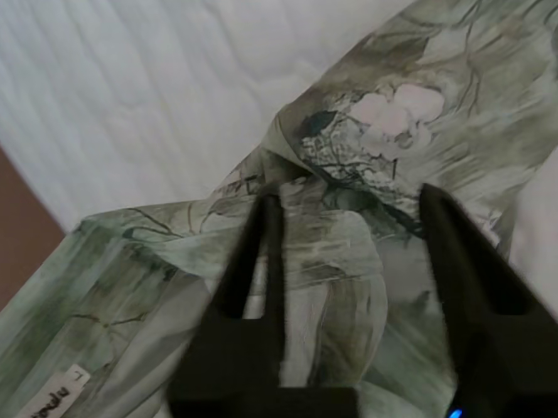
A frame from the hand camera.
Looking at this photo, would you say pixel (134,47) is nearer to the camera than pixel (124,111)? (Y/N)
Y
Which is closer to where the photo was taken from, pixel (120,142) or pixel (248,46)?
pixel (248,46)
Pixel (117,166): less than 1000 mm from camera? (Y/N)
Y
